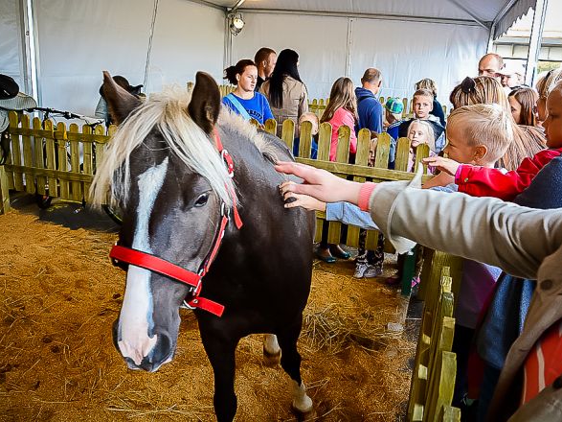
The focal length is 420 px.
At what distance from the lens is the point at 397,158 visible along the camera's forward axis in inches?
153

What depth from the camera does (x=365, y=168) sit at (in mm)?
3978

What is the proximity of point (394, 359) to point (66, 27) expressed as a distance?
7.61 meters

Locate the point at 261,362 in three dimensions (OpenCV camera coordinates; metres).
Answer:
(-0.13, 1.04, 2.91)

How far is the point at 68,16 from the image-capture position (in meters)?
7.46

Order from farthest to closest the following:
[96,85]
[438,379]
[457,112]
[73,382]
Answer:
[96,85] > [73,382] > [457,112] > [438,379]

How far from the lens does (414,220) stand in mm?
1122

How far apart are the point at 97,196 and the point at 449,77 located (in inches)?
487

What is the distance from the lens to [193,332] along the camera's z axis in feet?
10.5

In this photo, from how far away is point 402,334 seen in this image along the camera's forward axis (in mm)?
3285

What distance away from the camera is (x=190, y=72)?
11548mm

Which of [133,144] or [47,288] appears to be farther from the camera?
[47,288]

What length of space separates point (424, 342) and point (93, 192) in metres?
1.42

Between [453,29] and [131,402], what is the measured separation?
40.3ft

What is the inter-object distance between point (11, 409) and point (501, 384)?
257 cm

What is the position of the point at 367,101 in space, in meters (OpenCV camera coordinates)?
(0.94, -1.20, 4.57)

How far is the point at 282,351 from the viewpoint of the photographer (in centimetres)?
232

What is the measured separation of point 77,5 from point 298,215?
7.70 metres

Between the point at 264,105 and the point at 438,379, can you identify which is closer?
the point at 438,379

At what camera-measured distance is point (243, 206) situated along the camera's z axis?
5.46ft

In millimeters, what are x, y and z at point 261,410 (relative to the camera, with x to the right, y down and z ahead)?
(-112, 1172, 2491)

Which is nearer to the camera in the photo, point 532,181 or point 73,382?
point 532,181

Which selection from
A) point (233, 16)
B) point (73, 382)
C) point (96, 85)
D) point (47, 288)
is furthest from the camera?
point (233, 16)
